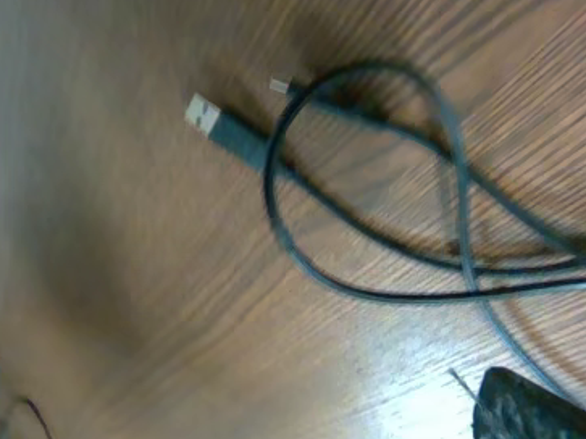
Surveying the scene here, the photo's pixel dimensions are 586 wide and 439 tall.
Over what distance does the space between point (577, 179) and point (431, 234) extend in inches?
1.98

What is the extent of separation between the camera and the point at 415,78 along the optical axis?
169 mm

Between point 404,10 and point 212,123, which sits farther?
point 212,123

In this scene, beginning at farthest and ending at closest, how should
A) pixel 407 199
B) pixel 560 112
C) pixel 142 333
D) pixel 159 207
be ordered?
pixel 142 333, pixel 159 207, pixel 407 199, pixel 560 112

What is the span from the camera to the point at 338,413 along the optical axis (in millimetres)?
282

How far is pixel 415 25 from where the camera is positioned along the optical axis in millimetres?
160

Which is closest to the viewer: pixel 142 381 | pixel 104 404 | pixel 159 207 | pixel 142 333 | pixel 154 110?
pixel 154 110

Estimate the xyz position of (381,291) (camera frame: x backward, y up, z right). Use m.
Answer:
(-0.222, -0.029, 0.036)

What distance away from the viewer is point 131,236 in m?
0.298

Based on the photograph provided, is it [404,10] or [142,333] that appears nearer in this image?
[404,10]

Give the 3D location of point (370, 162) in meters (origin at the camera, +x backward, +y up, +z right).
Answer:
(-0.193, 0.021, 0.027)

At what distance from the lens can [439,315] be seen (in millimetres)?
214

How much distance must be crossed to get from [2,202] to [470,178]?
331 millimetres

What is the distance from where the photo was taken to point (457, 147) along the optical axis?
173mm

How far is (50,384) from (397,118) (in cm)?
47.9

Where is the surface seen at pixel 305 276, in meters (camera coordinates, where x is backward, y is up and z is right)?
(-0.241, -0.026, 0.005)

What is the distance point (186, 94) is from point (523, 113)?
0.129 meters

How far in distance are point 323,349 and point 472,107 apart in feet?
0.465

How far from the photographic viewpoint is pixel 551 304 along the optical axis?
0.615ft

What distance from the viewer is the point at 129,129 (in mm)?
250

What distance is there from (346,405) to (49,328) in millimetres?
290

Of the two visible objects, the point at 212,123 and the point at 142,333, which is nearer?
the point at 212,123

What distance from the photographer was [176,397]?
374mm
